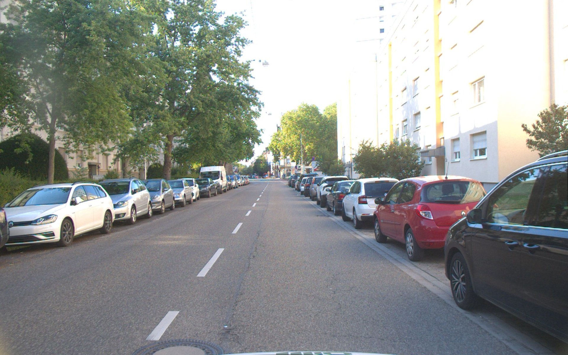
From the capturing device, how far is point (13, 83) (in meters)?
19.2

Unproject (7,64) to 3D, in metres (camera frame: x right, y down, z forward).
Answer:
(-11.93, -4.43, 20.24)

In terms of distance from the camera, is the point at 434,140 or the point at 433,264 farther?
the point at 434,140

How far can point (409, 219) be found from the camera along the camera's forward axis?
9089 millimetres

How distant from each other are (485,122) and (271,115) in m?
38.6

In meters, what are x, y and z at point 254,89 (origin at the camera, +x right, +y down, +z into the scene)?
(-3.36, -7.94, 46.56)

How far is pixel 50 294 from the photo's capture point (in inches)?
256

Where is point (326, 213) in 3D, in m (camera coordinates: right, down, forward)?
(1.69, 1.66, 21.47)

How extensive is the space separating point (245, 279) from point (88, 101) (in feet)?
52.3

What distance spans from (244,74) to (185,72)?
21.4ft

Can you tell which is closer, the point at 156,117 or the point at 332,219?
the point at 332,219

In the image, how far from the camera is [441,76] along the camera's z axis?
33225 mm

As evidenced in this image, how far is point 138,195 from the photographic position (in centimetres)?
1725

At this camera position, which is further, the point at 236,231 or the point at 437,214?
the point at 236,231

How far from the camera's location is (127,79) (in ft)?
69.1

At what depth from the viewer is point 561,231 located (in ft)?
12.7

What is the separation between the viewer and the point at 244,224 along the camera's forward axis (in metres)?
16.2

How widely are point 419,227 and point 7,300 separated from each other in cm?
651

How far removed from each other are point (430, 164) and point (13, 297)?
32.5 m

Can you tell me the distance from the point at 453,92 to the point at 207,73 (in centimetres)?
2364

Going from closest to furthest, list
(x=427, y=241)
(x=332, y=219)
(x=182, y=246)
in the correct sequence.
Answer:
(x=427, y=241)
(x=182, y=246)
(x=332, y=219)

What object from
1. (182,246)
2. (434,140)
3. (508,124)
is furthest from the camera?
(434,140)

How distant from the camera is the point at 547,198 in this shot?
4123 mm
